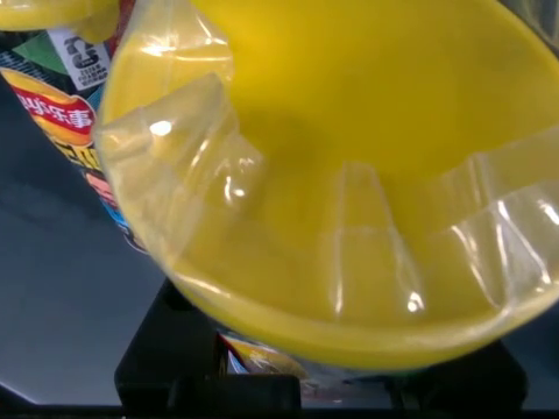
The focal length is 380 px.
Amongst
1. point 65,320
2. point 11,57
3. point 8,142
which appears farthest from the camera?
point 8,142

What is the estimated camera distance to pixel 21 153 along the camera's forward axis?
0.33 meters

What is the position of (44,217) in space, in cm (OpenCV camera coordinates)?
(-18.7, 0.6, 29.4)

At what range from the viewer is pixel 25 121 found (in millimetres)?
346

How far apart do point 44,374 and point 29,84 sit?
0.19 m

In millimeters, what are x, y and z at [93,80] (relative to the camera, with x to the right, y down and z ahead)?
(-70, -49, 140)

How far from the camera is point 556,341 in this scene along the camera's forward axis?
0.27 meters

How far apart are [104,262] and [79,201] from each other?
63mm

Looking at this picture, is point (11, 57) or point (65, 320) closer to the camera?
point (11, 57)

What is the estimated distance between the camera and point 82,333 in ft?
0.81

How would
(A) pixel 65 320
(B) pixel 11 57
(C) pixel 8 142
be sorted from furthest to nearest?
1. (C) pixel 8 142
2. (A) pixel 65 320
3. (B) pixel 11 57

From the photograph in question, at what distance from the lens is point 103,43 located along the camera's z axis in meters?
0.13

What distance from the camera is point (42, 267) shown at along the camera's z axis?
10.66 inches

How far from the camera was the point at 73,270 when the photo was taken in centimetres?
27.0

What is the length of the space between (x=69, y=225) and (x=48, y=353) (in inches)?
3.82

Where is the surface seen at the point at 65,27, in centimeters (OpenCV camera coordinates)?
(-7.0, -6.0, 12.2)

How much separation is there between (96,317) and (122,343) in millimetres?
28

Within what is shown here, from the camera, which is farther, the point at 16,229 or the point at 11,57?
the point at 16,229

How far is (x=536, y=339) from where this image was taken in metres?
0.27

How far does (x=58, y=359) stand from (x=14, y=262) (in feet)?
0.28

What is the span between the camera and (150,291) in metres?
0.26

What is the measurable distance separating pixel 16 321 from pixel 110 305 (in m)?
0.06
